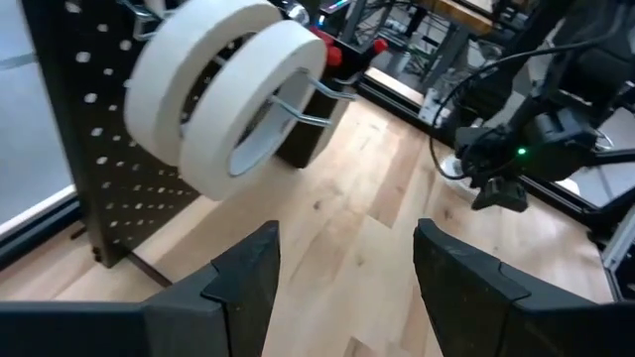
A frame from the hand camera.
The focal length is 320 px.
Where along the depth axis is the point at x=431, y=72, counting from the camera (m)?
2.74 meters
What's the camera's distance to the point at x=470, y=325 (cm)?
7 centimeters
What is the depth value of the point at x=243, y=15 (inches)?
6 inches
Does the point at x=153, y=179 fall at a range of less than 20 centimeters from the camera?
no
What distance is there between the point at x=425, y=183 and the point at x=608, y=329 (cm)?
58 centimeters
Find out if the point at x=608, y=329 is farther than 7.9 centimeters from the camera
no
